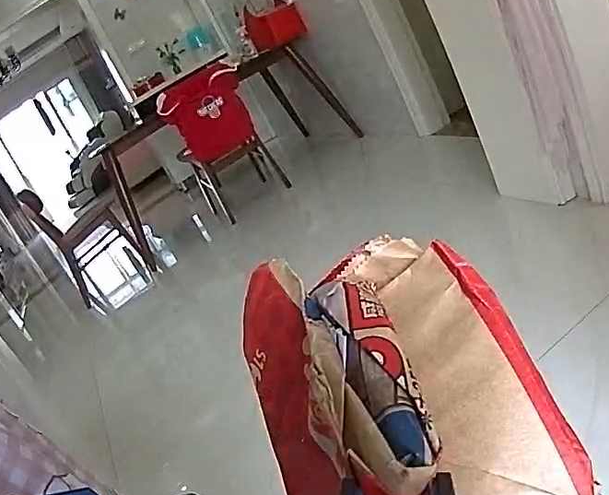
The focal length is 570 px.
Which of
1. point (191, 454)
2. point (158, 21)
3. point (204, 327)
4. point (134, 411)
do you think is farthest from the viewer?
point (158, 21)

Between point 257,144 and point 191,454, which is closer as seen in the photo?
point 191,454

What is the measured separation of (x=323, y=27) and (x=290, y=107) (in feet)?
3.134

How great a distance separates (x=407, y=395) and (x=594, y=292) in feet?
4.042

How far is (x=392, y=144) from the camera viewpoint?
114.23 inches

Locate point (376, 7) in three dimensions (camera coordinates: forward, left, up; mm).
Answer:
(2542, -298, 1151)

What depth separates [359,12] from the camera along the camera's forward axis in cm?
262.2

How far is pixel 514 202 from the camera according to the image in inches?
68.67

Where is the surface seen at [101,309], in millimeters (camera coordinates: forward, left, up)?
(2931, 1096, -293)

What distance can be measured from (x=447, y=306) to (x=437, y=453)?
47 millimetres

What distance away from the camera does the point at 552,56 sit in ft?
4.394

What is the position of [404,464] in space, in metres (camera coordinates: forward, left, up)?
(0.119, -0.022, -0.048)

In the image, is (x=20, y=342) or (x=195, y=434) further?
(x=20, y=342)

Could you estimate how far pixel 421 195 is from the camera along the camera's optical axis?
6.988ft

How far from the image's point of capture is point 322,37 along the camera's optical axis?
3057 millimetres

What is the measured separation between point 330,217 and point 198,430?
3.802 feet

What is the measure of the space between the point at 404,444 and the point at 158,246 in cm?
336.6

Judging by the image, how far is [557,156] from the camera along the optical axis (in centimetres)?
151.9

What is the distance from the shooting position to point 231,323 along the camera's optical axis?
6.460 feet

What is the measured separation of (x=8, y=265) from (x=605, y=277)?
5110 mm

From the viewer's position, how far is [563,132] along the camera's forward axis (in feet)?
4.814

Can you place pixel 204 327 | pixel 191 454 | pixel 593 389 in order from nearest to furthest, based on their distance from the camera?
pixel 593 389 < pixel 191 454 < pixel 204 327

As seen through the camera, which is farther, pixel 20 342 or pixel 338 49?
pixel 20 342
